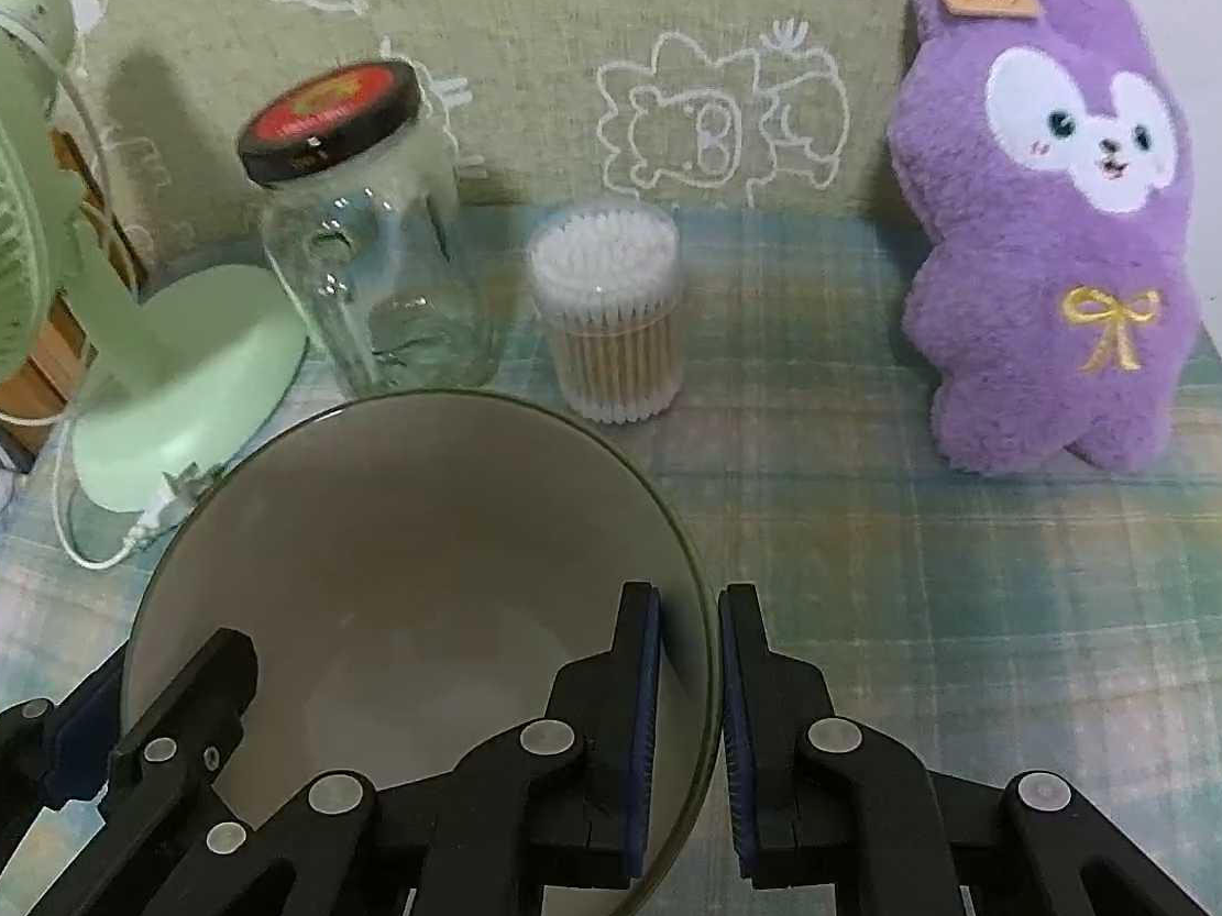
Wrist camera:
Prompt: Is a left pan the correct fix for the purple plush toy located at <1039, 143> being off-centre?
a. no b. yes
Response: a

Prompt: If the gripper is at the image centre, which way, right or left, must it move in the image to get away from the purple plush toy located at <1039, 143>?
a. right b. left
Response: b

